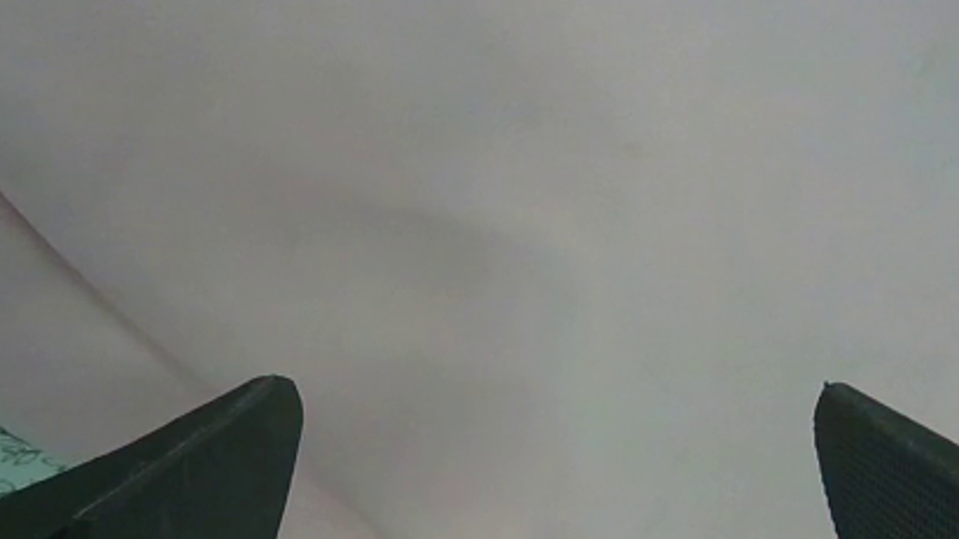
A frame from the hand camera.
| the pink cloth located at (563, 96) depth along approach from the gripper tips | 78 mm |
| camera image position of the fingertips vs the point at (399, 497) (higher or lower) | Higher |
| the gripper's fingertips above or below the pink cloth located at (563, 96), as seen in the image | Below |
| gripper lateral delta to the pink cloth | Right 2 mm |
